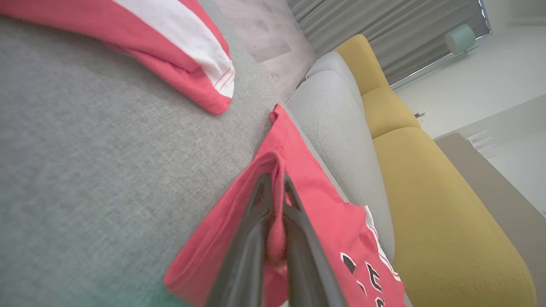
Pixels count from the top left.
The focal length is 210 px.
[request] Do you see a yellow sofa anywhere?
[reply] yes
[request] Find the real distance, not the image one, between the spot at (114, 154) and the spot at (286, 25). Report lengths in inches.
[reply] ~106.6in
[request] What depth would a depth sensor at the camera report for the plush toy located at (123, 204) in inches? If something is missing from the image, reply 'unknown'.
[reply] unknown
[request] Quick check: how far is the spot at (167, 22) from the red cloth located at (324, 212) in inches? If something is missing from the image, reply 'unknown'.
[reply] ~8.5in
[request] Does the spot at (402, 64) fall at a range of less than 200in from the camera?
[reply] yes
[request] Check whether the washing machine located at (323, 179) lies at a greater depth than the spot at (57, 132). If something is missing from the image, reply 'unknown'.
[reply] unknown
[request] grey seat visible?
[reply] yes
